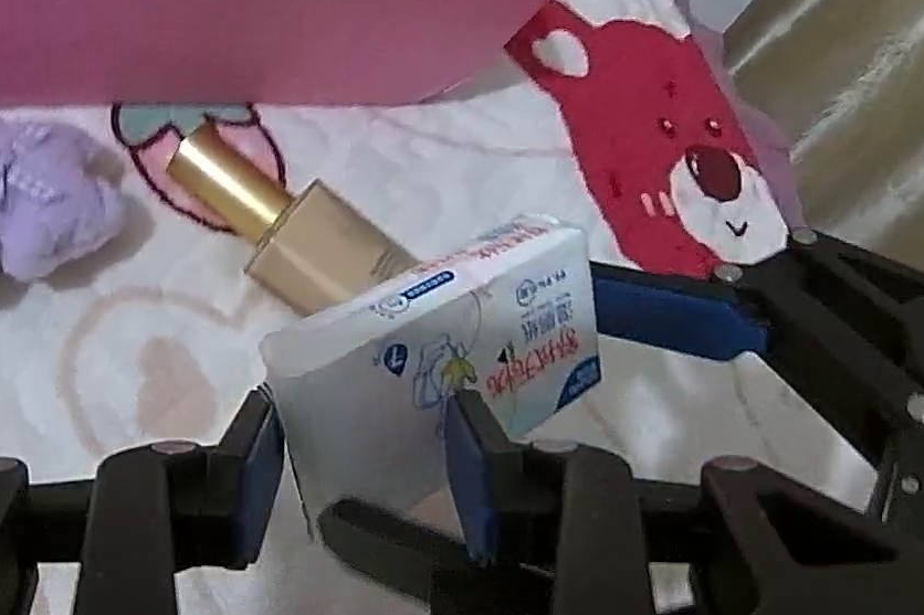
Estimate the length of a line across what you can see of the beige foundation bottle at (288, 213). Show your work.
Actual size ≈ 3.9 cm
Endpoints: (246, 269), (313, 182)
Size in pixels = √((313 − 246)² + (269 − 182)²) = 110 px
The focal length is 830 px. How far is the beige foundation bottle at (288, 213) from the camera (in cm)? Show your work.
Depth = focal length × actual size / size in pixels = 830 × 3.9 / 110 = 29.4 cm
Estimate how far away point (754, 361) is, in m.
0.397
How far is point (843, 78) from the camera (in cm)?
71.1
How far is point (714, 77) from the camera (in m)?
0.504
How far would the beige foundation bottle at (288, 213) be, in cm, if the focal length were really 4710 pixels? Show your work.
Depth = focal length × actual size / size in pixels = 4710 × 3.9 / 110 = 167.0 cm
